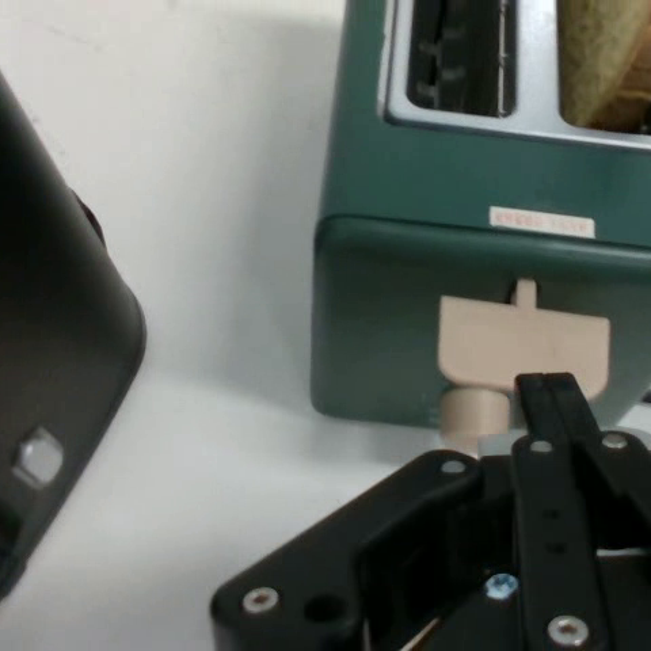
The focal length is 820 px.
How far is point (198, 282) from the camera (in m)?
0.41
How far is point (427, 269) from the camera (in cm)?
24.3
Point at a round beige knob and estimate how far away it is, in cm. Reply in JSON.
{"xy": [465, 411], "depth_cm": 23.3}
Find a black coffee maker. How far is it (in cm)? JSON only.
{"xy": [33, 341], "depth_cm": 28.4}
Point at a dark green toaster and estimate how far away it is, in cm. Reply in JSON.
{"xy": [400, 312], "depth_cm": 27.0}
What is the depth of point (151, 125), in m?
0.45
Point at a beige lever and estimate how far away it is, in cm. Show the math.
Pixel: (501, 341)
Edge pixels: (438, 367), (609, 359)
Apparent size = √((609 − 438)² + (367 − 359)²) = 171 px
True size ≈ 5.1 cm
Distance from the camera = focal length × true size / apparent size = 820 × 5.1 / 171 = 24.5 cm
